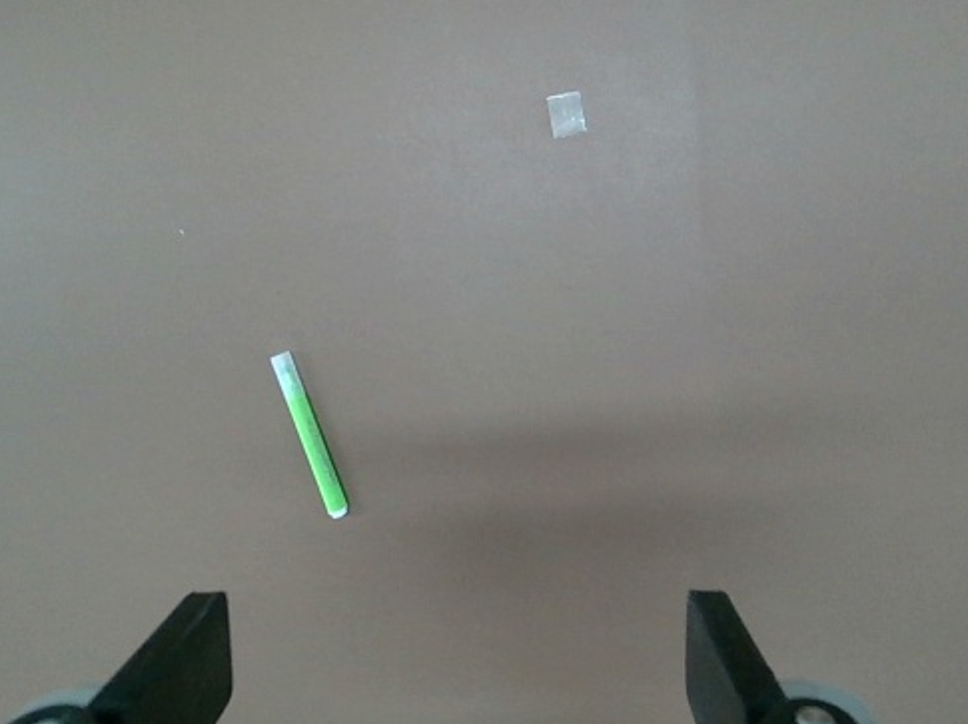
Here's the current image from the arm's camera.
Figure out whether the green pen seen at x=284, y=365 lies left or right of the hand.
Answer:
Left.
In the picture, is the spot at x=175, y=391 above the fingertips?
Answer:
Yes.
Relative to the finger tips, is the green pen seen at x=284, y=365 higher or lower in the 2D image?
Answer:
Higher.
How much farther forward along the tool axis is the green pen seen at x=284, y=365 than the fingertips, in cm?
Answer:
About 41.5 cm.
